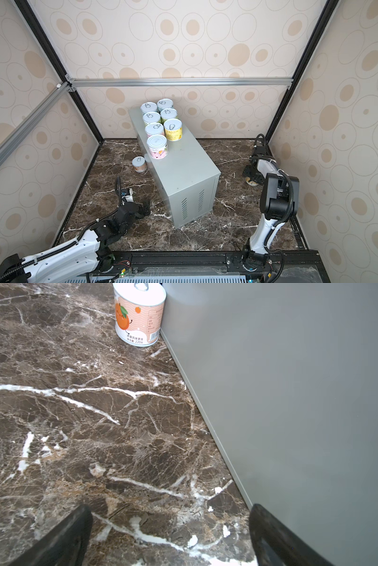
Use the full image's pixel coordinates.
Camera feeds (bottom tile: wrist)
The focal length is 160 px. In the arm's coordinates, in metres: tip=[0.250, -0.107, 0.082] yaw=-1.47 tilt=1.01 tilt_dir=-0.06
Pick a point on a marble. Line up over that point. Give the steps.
Marble: at (43, 406)
Going straight down, the gripper lands at: (148, 519)
Offset right in the picture ≈ -0.129 m
Offset up in the picture ≈ 0.108 m
Picture right, in the arm's axes = (cos(yaw), sin(yaw)) = (cos(-1.47), sin(-1.47)) = (0.101, -0.995)
Picture up, in the arm's axes = (-sin(yaw), cos(yaw)) = (0.995, 0.101)
Move = offset right · picture right + offset up · picture up = -0.129 · (0.101, -0.995) + 0.108 · (0.995, 0.101) = (0.094, 0.139) m
Target = tip + move = (0.250, -0.107) + (0.094, 0.139) = (0.344, 0.032) m
Distance to move = √(0.094² + 0.139²) = 0.168 m
Lined up before moving (within 0.02 m)? 0.168 ≥ 0.02, so no
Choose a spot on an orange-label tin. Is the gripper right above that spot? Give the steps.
Orange-label tin: at (138, 315)
Going straight down, the gripper lands at: (148, 519)
Offset right in the picture ≈ -0.034 m
Offset up in the picture ≈ 0.236 m
Picture right, in the arm's axes = (cos(yaw), sin(yaw)) = (cos(-1.47), sin(-1.47)) = (0.101, -0.995)
Picture up, in the arm's axes = (-sin(yaw), cos(yaw)) = (0.995, 0.101)
Move = offset right · picture right + offset up · picture up = -0.034 · (0.101, -0.995) + 0.236 · (0.995, 0.101) = (0.231, 0.058) m
Target = tip + move = (0.250, -0.107) + (0.231, 0.058) = (0.481, -0.049) m
Distance to move = √(0.231² + 0.058²) = 0.238 m
Lined up (within 0.02 m)? 0.238 ≥ 0.02, so no
